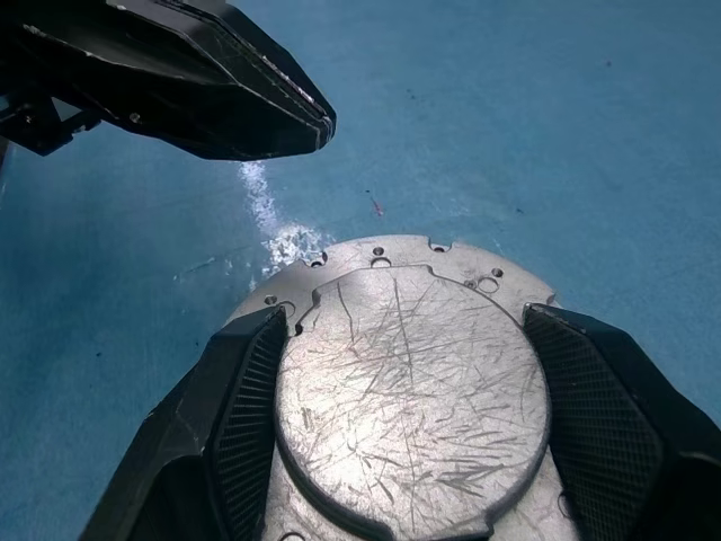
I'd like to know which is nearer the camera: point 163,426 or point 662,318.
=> Point 163,426.
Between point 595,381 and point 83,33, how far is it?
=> 11.1 centimeters.
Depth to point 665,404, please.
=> 6.4 centimeters.
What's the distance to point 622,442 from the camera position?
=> 6.6 centimeters.
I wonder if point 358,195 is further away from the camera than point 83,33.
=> Yes.
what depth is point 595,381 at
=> 7.4 centimeters.
